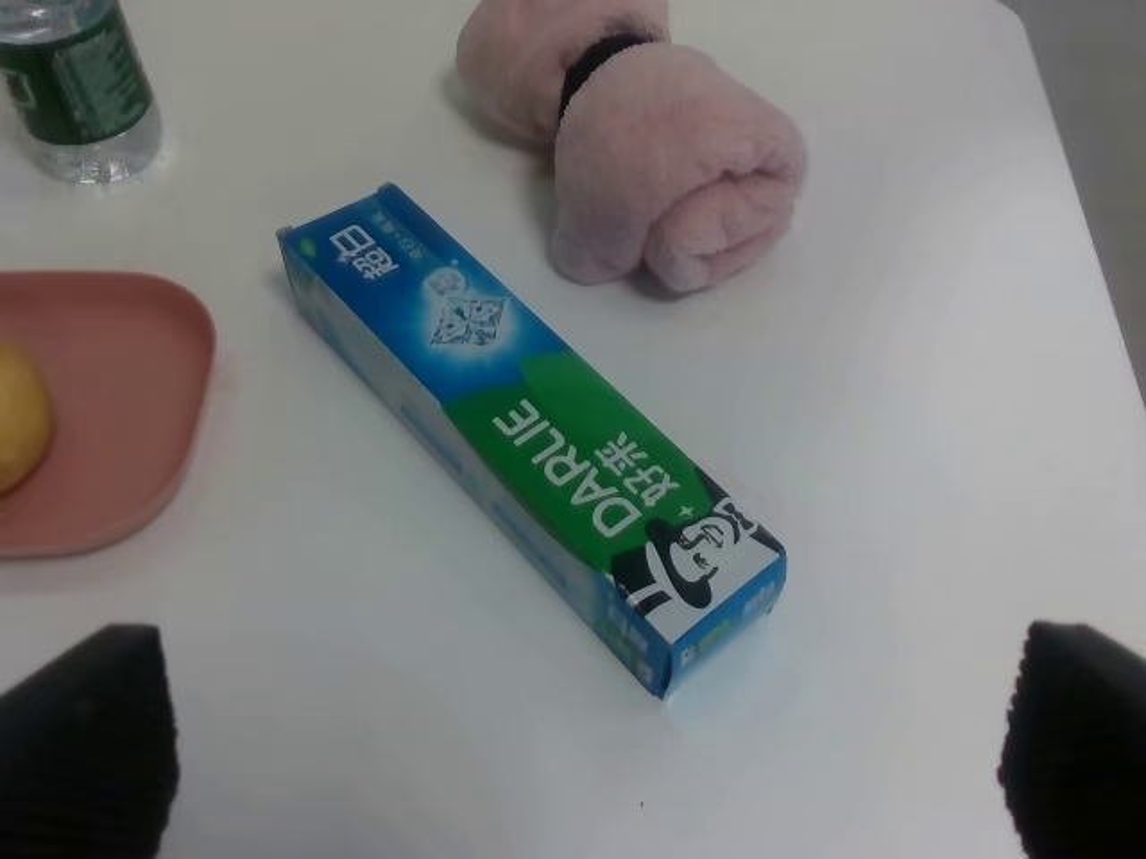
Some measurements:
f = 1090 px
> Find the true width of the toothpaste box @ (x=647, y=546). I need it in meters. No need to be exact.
I'd estimate 0.07 m.
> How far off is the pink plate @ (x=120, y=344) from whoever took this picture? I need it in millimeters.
It's roughly 461 mm from the lens.
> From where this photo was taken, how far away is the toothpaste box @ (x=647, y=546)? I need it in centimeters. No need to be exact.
Roughly 37 cm.
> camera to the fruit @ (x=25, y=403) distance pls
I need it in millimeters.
Maybe 407 mm.
